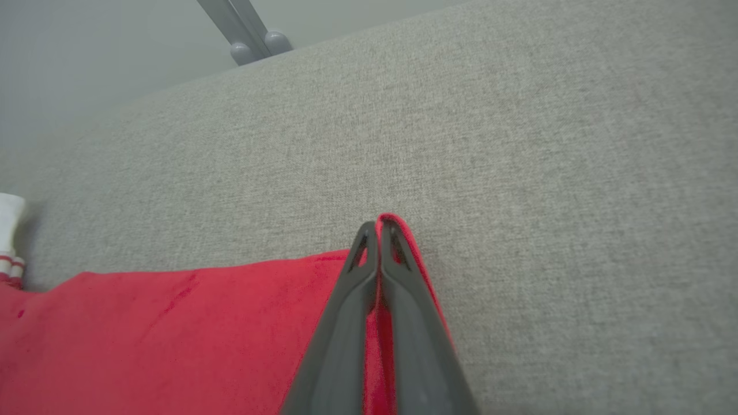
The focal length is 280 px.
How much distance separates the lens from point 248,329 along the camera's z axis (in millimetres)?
115

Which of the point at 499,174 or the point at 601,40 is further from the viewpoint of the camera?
the point at 601,40

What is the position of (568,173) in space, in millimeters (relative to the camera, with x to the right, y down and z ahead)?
(84, -14, 118)

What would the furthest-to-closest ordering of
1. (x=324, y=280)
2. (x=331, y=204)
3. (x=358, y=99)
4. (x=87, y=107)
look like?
(x=87, y=107) → (x=358, y=99) → (x=331, y=204) → (x=324, y=280)

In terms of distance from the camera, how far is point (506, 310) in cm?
10.2

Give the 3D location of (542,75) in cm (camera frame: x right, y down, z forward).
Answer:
(8.9, -6.8, 14.5)

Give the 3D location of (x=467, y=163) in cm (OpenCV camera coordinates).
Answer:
(4.5, -2.0, 13.1)

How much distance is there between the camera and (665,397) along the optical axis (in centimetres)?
8.1

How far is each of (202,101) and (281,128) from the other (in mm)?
89

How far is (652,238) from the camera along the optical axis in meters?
0.101

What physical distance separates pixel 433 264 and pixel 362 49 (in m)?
0.155

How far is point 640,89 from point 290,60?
0.687 feet

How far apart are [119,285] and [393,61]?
0.647 feet

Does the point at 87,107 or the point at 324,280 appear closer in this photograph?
the point at 324,280

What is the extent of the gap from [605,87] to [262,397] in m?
0.201

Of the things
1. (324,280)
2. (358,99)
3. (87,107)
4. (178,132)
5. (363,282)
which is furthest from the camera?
(87,107)

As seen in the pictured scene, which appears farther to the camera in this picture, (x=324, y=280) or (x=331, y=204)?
(x=331, y=204)

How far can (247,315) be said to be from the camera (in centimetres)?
11.8

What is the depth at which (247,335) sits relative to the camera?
11.4 cm

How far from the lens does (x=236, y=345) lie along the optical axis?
11.3 cm

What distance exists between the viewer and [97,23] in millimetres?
448

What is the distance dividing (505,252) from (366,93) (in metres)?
0.117

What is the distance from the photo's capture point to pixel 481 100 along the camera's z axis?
0.146m
